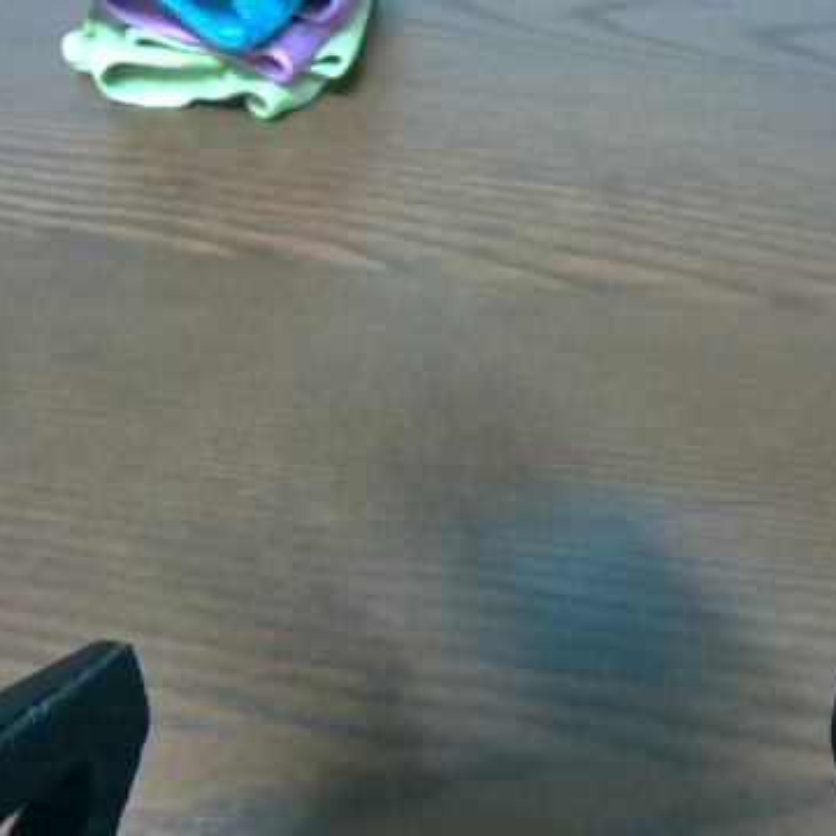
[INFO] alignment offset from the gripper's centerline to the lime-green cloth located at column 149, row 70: left by 154 mm, then up by 64 mm
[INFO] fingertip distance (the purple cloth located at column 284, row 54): 321 mm
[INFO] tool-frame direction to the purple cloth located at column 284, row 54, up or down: up
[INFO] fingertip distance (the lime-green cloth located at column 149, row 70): 353 mm
